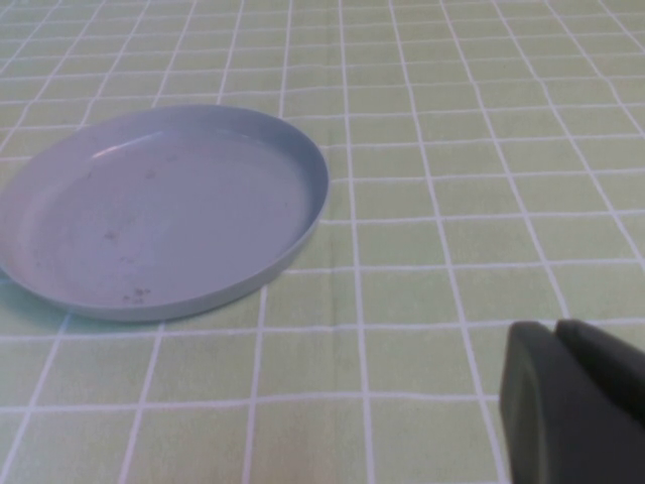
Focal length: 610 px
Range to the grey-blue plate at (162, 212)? 0.37 meters.
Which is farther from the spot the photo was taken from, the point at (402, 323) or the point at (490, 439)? The point at (402, 323).
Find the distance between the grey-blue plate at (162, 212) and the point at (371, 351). 0.16 meters.
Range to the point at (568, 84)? 0.48 meters.
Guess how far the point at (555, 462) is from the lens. 0.07 meters.
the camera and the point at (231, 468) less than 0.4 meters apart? Yes.
